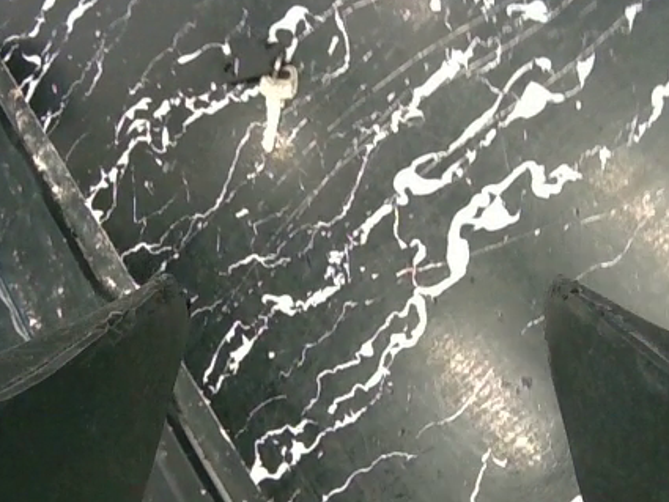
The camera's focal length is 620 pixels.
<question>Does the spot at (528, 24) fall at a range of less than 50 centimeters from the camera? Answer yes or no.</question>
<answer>Yes</answer>
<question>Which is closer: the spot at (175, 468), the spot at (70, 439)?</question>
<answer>spot at (70, 439)</answer>
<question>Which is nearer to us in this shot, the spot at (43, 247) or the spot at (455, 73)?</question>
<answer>spot at (455, 73)</answer>
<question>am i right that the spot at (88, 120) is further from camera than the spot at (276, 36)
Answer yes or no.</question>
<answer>Yes</answer>
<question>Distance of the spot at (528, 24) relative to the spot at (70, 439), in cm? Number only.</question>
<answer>29.4</answer>
